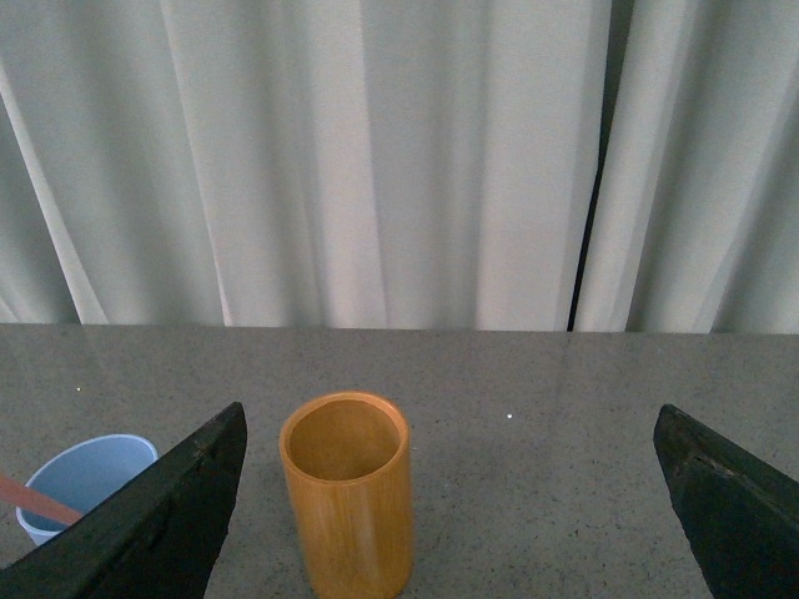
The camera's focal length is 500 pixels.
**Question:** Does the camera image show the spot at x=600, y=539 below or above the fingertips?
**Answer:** below

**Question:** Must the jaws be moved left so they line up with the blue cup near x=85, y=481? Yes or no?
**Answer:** yes

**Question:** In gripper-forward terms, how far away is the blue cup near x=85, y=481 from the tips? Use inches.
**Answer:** approx. 6.0 in

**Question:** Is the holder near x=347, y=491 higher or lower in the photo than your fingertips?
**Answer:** lower

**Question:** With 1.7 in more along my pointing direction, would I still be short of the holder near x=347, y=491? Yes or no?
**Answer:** yes

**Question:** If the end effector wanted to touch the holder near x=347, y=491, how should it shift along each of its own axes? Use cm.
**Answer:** left by 3.7 cm / down by 15.4 cm / forward by 10.8 cm

